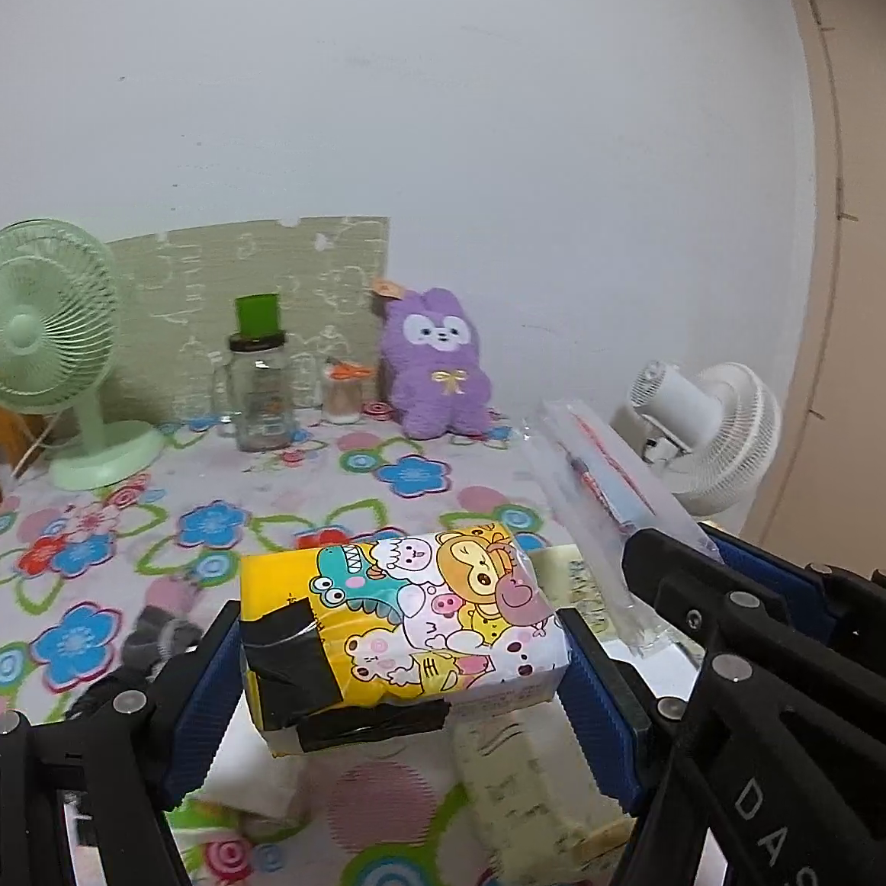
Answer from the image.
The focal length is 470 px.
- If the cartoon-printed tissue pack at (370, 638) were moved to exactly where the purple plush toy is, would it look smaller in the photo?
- Yes.
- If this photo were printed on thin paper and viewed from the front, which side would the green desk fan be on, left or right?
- Left.
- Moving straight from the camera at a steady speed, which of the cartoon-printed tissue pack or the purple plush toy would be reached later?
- The purple plush toy.
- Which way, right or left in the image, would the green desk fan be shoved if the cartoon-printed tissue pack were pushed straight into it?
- Left.
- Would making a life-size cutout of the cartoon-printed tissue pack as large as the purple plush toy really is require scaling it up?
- Yes.
